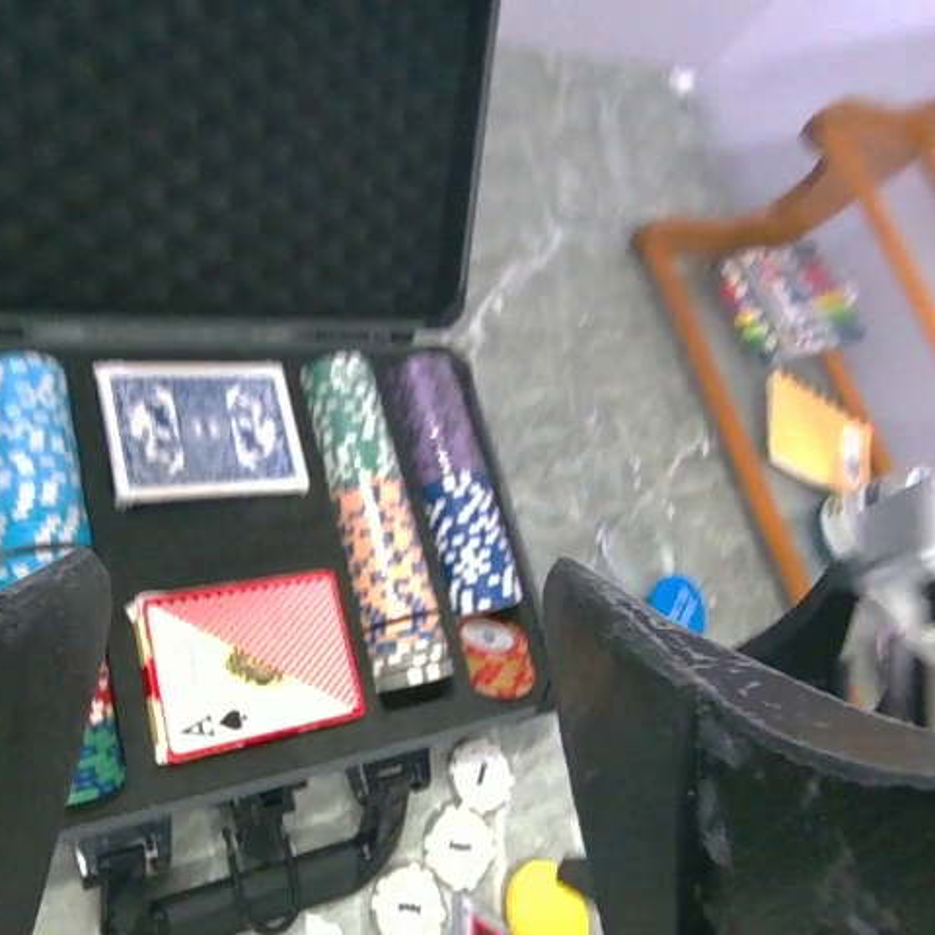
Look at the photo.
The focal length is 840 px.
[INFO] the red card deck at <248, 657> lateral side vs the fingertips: left
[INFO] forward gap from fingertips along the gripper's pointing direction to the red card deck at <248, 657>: 8.1 cm
